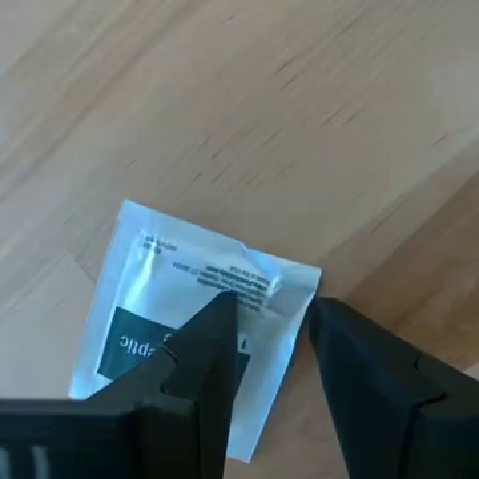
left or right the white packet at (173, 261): left
